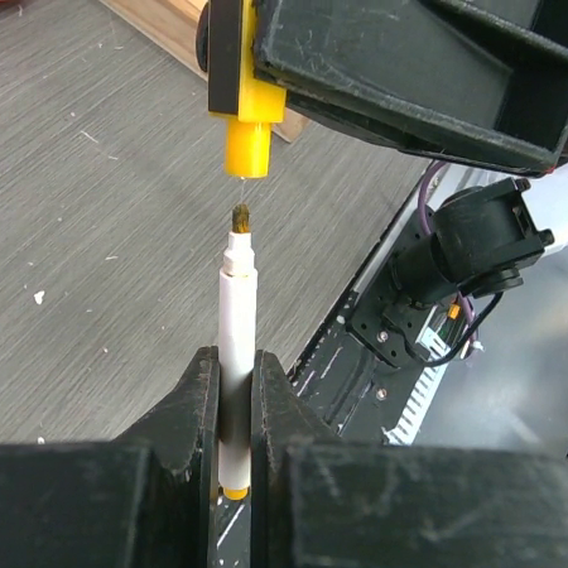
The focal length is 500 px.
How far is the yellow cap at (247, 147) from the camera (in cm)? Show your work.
Real size ≈ 1.0 cm
Endpoints: (247, 177), (248, 123)
Apparent size = √((248 − 247)² + (177 − 123)²) = 54 px
Depth = focal length × real size ÷ apparent size = 500 × 1.0 ÷ 54 = 9.3 cm
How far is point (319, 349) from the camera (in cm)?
45.5
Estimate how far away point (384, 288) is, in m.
0.498
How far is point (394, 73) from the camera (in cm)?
9.9
